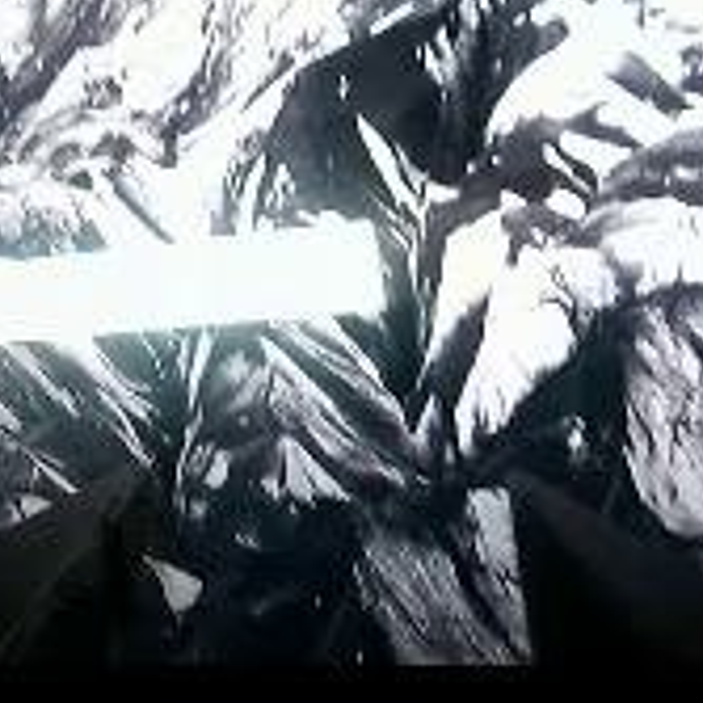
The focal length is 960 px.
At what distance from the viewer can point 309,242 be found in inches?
12.19

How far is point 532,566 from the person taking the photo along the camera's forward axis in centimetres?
15.5

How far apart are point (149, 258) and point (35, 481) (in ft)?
0.291

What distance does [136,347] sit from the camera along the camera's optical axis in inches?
12.63

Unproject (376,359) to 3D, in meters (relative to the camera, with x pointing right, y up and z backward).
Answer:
(0.008, -0.003, -0.316)

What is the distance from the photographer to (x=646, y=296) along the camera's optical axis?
0.297 m

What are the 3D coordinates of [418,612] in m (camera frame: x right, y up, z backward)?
(0.023, -0.091, -0.338)

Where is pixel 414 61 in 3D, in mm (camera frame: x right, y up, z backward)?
(19, 87, -290)

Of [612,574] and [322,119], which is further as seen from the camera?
[322,119]

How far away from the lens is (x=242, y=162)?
1.005ft

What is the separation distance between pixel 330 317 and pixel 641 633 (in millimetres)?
208

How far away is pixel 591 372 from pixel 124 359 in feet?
0.499

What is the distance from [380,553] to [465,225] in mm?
116

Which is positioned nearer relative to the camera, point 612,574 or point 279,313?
point 612,574

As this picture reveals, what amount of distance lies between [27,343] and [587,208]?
0.187 metres

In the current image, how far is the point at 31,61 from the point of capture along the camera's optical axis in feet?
1.023

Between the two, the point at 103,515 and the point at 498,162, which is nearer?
the point at 103,515

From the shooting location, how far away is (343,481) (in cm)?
32.8

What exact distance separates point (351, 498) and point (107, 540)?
0.194 metres

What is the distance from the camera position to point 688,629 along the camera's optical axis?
0.109 meters

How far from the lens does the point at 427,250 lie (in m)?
0.305
